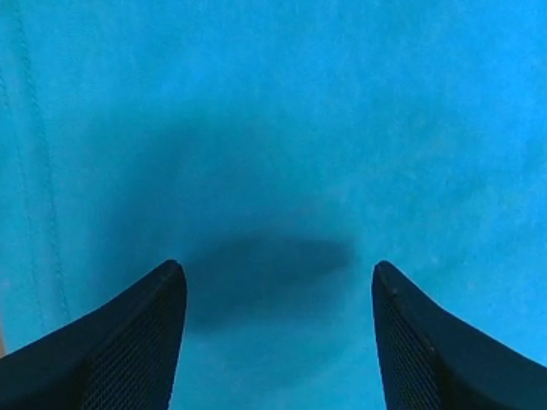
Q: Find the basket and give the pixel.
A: I don't see any basket in this image.
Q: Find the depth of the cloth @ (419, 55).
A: 0.144 m
